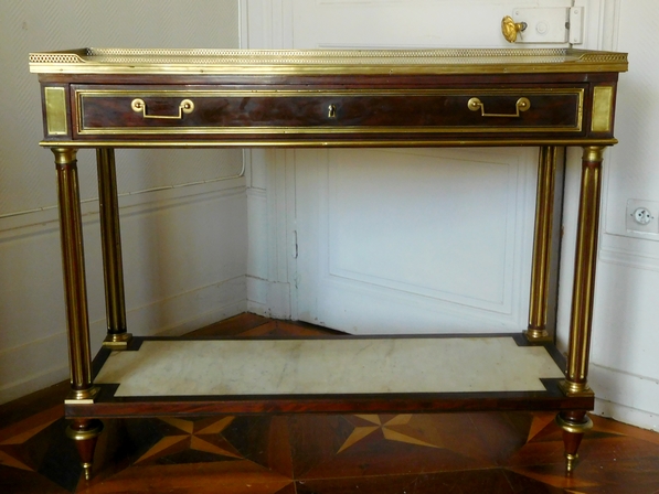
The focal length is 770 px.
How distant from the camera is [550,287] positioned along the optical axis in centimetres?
208

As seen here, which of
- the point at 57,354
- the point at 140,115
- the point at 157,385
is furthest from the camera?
the point at 57,354

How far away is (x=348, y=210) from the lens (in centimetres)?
241

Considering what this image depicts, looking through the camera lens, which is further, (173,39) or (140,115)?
(173,39)

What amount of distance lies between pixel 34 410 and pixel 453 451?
1.08m

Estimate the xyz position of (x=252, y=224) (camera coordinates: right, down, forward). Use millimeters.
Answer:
(-267, -78, 2662)

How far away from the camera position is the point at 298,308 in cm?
260

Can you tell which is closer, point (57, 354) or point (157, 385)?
point (157, 385)

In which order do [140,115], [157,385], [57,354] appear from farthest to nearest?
[57,354] > [157,385] > [140,115]

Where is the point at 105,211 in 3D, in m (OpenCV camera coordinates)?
(-0.56, -0.09, 1.92)

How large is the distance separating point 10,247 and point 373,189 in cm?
104

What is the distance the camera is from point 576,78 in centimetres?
150

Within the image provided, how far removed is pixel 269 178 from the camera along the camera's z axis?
2.56m

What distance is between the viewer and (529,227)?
2092 mm

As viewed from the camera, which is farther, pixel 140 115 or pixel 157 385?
pixel 157 385

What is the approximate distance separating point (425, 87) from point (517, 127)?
201mm

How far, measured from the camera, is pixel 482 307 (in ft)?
7.30

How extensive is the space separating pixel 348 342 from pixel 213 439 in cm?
41

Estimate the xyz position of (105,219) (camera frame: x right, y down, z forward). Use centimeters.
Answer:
(-56, -7, 192)

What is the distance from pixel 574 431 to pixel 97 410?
106 cm

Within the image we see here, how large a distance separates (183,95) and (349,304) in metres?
1.16

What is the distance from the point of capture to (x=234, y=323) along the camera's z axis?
262cm

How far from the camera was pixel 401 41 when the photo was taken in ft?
7.11
